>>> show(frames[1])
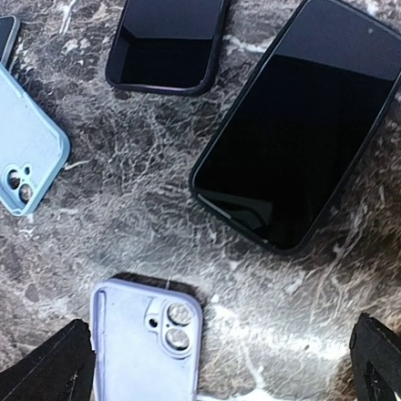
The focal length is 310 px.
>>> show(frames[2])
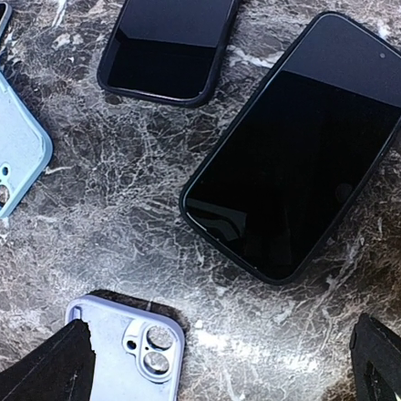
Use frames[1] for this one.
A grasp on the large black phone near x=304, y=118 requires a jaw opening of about 7.6 cm.
